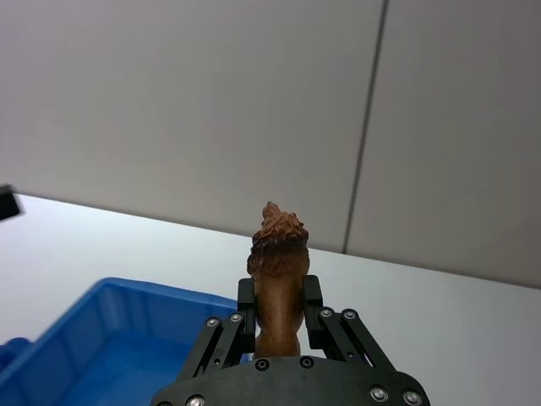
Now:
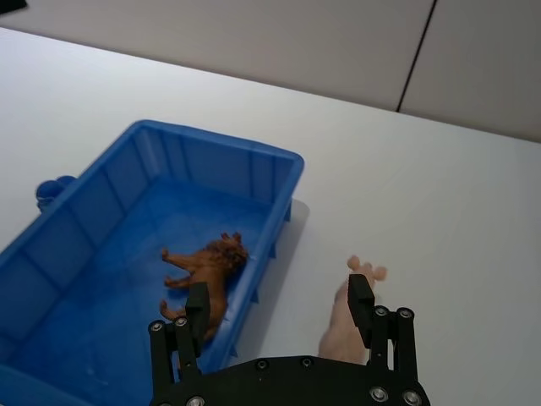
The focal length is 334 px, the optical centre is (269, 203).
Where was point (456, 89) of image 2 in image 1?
[389, 233]
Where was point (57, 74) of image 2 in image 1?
[27, 228]
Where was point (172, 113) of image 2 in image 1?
[136, 263]
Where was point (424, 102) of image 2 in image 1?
[365, 245]
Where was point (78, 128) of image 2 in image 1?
[39, 282]
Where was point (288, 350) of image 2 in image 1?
out of view
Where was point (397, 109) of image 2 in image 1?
[344, 251]
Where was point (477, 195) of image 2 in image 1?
[422, 331]
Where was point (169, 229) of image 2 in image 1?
[124, 391]
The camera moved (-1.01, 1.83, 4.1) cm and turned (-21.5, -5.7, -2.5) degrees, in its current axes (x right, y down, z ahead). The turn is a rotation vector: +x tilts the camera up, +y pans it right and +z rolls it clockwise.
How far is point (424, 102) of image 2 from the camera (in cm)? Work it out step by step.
Same point in image 1: (365, 245)
Lens distortion: small
Corrected for the turn = (365, 245) rotated by (21.5, 5.7, 2.5) degrees = (406, 122)
Parallax in y = 122 - 102 = 20 px
Pixels from centre = 122 - 203 = -81 px
Depth = (focal length * move down - pixels from centre * move ahead) / parallax = (334 * 1.83 - (-81) * 4.1) / 20 = (611.22 - (-332.1)) / 20 = 943.32 / 20 = 47.2 cm
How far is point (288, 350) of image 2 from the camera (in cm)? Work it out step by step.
Same point in image 1: out of view, so can't triangulate
Estimated depth ≈ 26.1 cm
